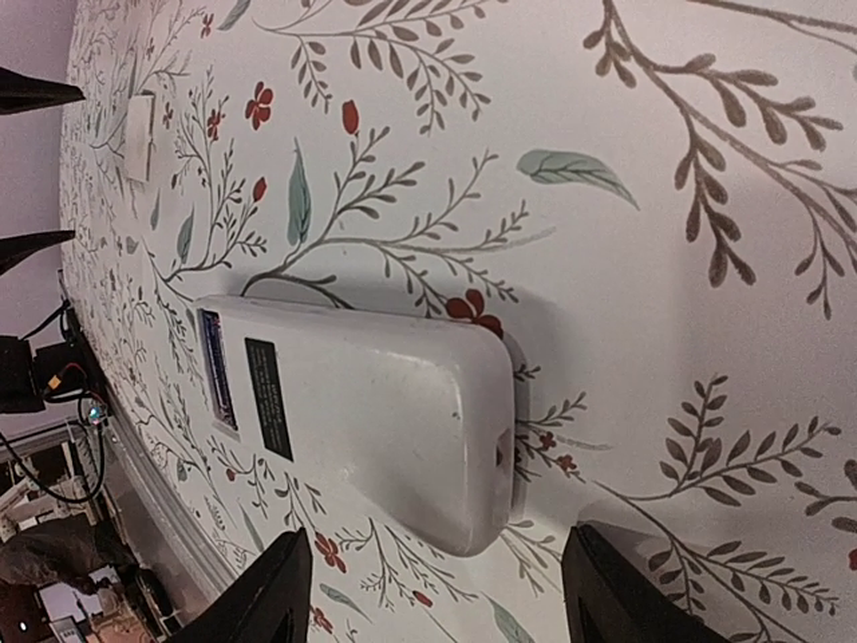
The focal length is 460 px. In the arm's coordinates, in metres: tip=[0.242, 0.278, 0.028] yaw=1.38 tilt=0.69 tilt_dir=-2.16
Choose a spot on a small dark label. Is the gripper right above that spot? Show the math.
Small dark label: pixel (260, 351)
Spot straight below the gripper: (442, 550)
Offset right in the image ≈ -0.063 m
Offset up in the image ≈ 0.038 m
Image right, in the arm's axes = (cos(yaw), sin(yaw)) = (cos(1.38), sin(1.38)) = (0.190, 0.982)
Image up, in the arm's axes = (-sin(yaw), cos(yaw)) = (-0.982, 0.190)
Move = offset right × image right + offset up × image up = -0.063 × (0.190, 0.982) + 0.038 × (-0.982, 0.190) = (-0.049, -0.055) m
New position = tip + move = (0.242, 0.278) + (-0.049, -0.055) = (0.193, 0.223) m
Length of the move = √((-0.049)² + (-0.055)²) = 0.074 m
Lined up (within 0.02 m)? 0.074 ≥ 0.02, so no
